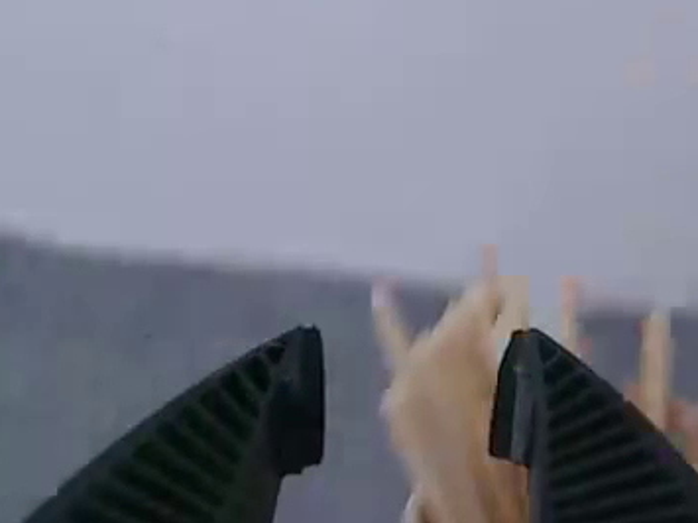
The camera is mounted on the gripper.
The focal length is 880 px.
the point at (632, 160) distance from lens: 44.0 cm
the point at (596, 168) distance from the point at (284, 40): 17.2 cm
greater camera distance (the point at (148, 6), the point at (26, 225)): the point at (26, 225)
